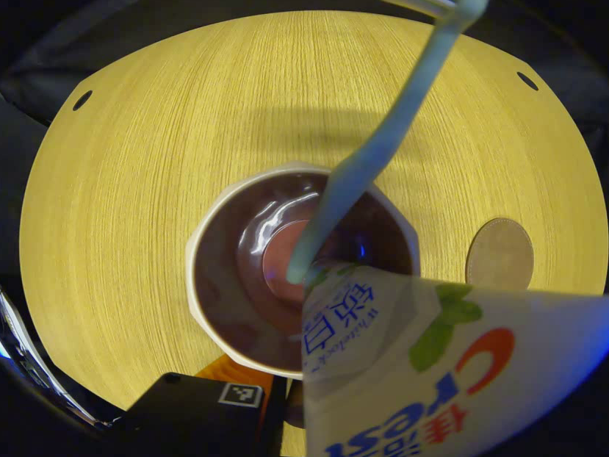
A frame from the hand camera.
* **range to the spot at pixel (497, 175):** 220 mm
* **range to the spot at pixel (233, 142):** 239 mm
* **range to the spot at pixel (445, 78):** 243 mm
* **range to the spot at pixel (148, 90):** 258 mm
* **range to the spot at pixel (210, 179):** 233 mm
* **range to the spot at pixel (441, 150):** 228 mm
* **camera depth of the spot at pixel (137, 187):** 236 mm
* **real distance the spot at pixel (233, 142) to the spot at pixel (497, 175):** 329 mm
